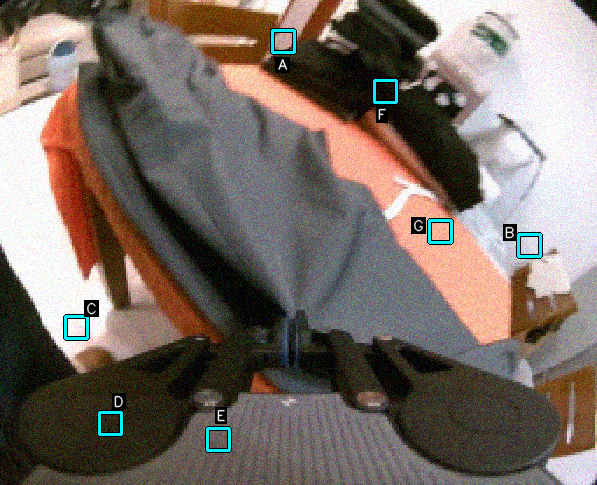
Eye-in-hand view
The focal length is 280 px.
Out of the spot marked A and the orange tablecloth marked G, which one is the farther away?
spot marked A
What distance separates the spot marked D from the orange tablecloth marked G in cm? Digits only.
56.7
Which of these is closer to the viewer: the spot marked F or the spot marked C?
spot marked F
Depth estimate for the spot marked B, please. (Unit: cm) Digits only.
104.5
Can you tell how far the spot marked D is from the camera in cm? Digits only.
4.2
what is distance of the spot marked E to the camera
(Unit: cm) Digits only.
4.4
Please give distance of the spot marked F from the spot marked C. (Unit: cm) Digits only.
109.4
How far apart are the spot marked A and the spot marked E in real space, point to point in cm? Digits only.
411.3
